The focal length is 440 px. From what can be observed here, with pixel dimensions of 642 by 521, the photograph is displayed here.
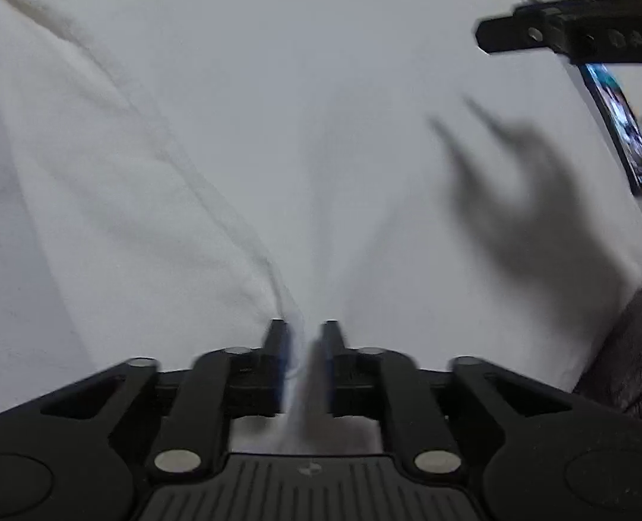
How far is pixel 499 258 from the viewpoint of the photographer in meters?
0.233

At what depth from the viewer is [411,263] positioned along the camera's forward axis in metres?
0.210

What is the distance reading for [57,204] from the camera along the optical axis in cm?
15.3

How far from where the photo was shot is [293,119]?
205mm

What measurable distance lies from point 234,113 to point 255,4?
0.269 feet

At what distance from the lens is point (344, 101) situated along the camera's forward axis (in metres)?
0.220

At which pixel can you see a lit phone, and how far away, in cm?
(625, 128), 35.0 cm

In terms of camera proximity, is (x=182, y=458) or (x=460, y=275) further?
(x=460, y=275)

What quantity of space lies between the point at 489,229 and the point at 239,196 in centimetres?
13.8

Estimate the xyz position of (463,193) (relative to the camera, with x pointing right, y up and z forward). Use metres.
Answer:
(0.078, 0.036, 0.232)

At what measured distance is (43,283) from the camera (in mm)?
144

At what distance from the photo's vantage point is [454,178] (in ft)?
0.761

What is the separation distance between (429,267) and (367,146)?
6.8 centimetres

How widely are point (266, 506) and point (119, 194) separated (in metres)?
0.146

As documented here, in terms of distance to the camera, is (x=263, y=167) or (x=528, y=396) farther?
(x=263, y=167)

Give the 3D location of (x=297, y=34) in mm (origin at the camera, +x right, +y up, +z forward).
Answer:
(-13, 126, 224)

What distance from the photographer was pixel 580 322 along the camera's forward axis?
25.0cm

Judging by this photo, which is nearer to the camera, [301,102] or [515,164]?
[301,102]
